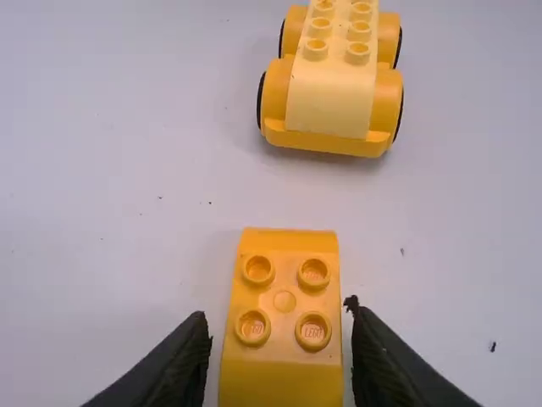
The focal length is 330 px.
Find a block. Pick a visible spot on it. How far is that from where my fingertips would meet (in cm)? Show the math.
Where the fingertips would meet: at (279, 326), depth ~ 9.5 cm
Block: at (285, 302), depth ~ 8.7 cm
Ahead = object depth - fingertip depth = 8.7 - 9.5 = -0.8 cm
Right of the fingertips ~ 0.1 cm
Down from the fingertips ~ -0.9 cm
Total distance = sqrt(ahead**2 + right**2 + down**2) = sqrt((-0.8)**2 + 0.1**2 + (-0.9)**2) = 1.2 cm
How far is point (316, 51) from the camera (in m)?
0.12
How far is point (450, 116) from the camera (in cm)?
16.6
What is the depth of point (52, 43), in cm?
21.2
